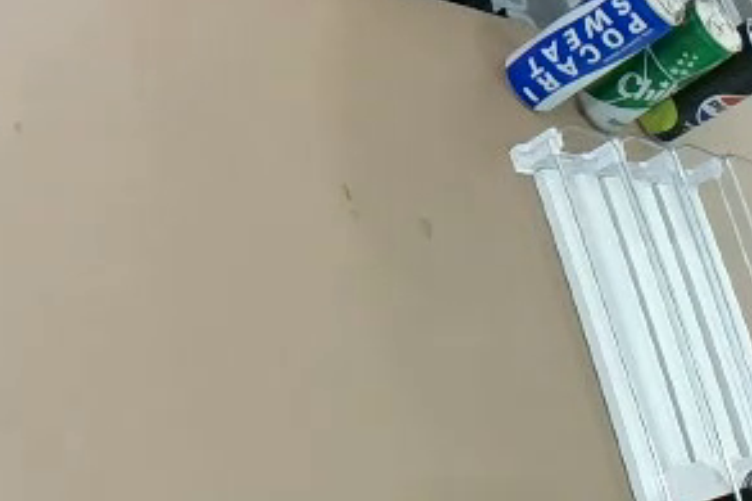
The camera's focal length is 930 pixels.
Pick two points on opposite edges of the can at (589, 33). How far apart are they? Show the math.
Real size: about 4.9 cm
Edge pixels: (574, 10), (613, 68)
Apparent size = sqrt((613 - 574)^2 + (68 - 10)^2) = 70 px
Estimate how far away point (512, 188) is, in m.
0.625
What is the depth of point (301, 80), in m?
0.524
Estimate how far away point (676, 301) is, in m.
0.708
